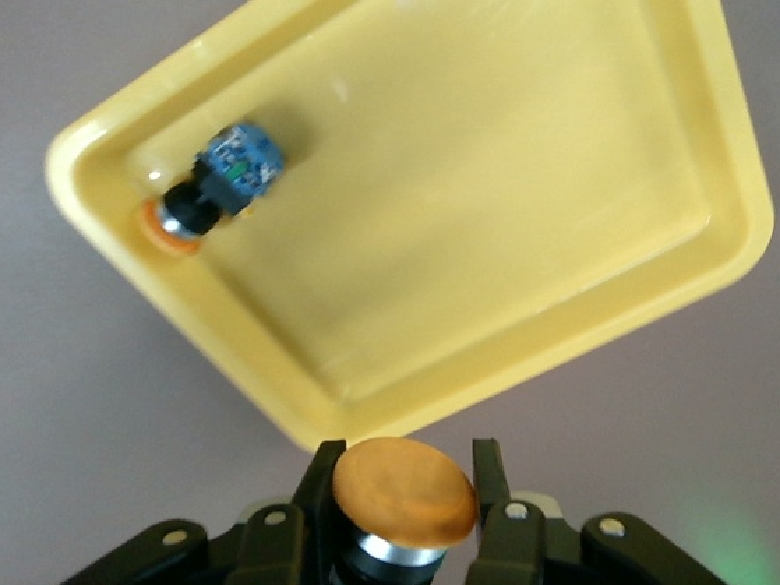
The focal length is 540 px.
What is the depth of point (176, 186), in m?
0.283
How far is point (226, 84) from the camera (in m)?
0.275
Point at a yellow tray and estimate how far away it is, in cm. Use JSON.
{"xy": [507, 113], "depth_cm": 29.5}
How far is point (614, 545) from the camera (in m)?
0.103
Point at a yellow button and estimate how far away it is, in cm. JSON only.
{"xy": [399, 487], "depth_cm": 12.8}
